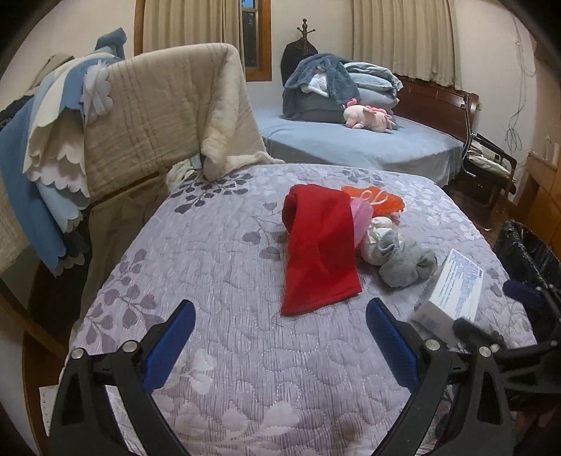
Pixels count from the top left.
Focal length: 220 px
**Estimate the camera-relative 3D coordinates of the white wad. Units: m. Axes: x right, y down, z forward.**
(0.099, -0.004, 0.201)

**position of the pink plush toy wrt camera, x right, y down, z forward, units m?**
(0.505, -0.703, 1.023)

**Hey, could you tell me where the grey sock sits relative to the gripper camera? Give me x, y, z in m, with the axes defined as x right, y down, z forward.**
(0.120, 0.022, 0.178)

